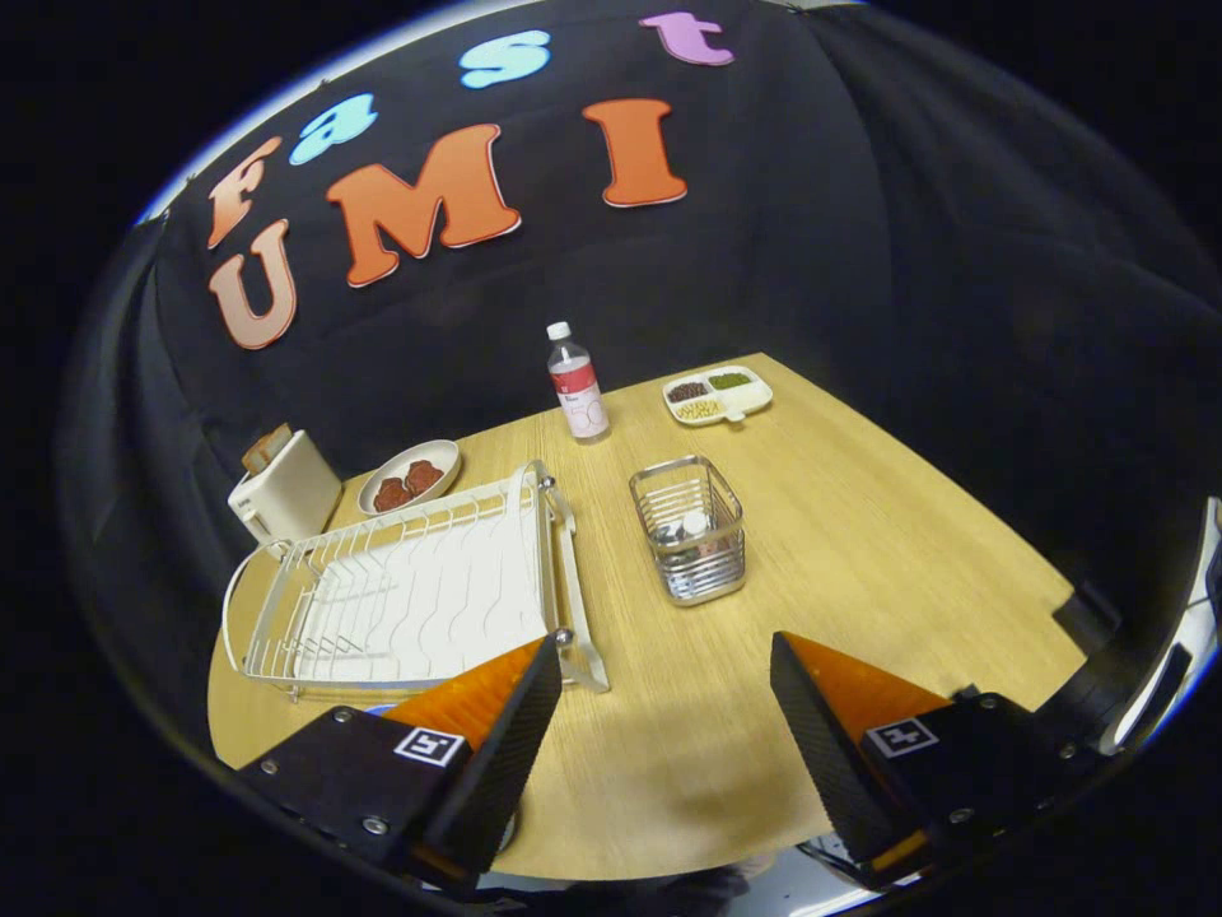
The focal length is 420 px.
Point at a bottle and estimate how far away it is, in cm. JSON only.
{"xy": [575, 383], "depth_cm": 53.2}
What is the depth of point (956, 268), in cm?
51.8
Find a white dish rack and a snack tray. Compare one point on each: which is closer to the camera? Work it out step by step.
White dish rack: at (404, 594), depth ~ 38.4 cm
Snack tray: at (718, 394), depth ~ 60.8 cm
Compare the depths: 38.4 < 60.8
Answer: white dish rack
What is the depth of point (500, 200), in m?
0.512
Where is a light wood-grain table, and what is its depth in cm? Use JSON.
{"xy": [890, 561], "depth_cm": 31.2}
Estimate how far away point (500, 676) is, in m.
0.108
